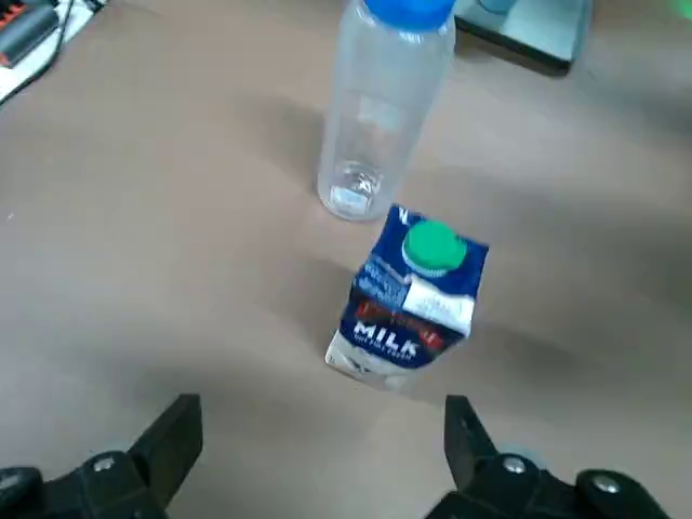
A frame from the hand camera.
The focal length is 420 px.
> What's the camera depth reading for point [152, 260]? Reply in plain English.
422 mm from the camera.
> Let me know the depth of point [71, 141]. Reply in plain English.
Looks like 467 mm.
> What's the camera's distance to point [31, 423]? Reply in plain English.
It's roughly 347 mm from the lens.
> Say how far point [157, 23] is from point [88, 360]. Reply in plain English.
456 mm
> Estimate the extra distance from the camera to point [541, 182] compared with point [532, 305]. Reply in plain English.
Roughly 78 mm.
